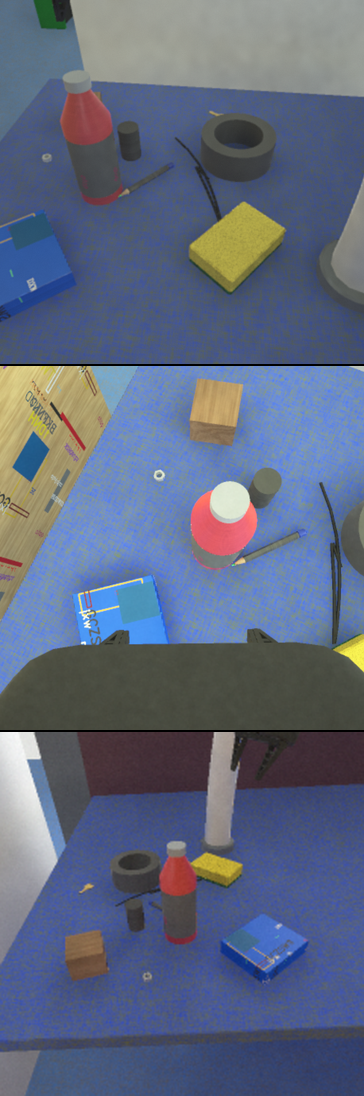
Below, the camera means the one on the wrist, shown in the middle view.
Prompt: How much farther than the cylinder at 264,487 is the nut at 159,472 from the camera? A rough figure will do.
Response: approximately 6cm

Prompt: How far into the scene is the block at 214,411, counting from the camera? A rough figure will do.
Response: approximately 42cm

Prompt: The box at 122,612 or the spot at 41,388: which one is farther away from the camera?
Response: the spot at 41,388

Prompt: the depth at the spot at 182,492? A rough figure will do.
Response: approximately 45cm

Prompt: Is the bottle at 222,527 or the pencil at 271,546 the nearer one?
Response: the bottle

